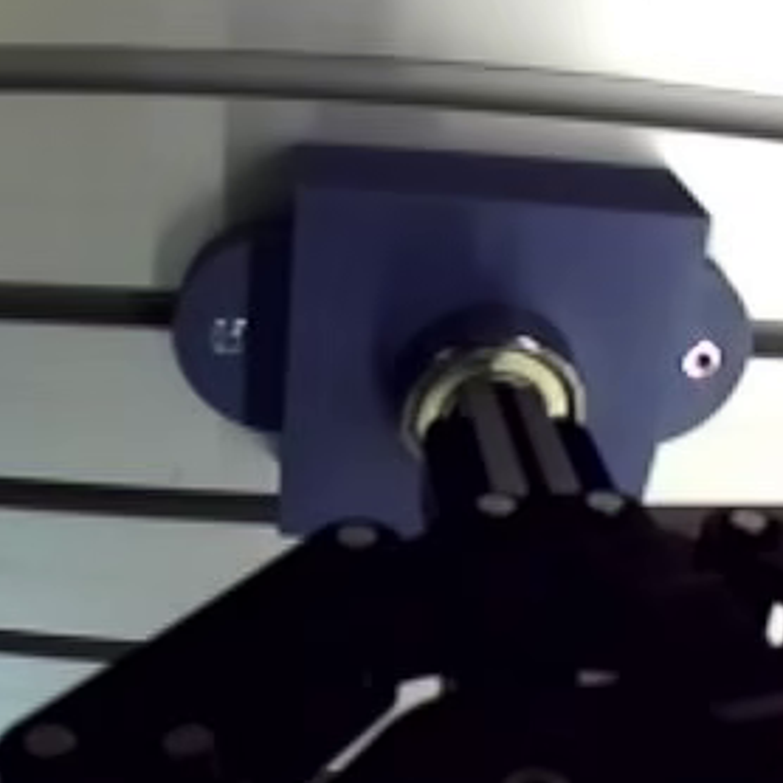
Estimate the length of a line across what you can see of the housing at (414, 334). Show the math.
Actual size: about 11.6 cm
Opposite edges: (176, 347), (747, 316)
Apparent size = sqrt((747 - 176)^2 + (347 - 316)^2) = 572 px
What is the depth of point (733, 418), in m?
0.233
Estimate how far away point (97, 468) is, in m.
0.238
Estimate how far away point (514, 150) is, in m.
0.203
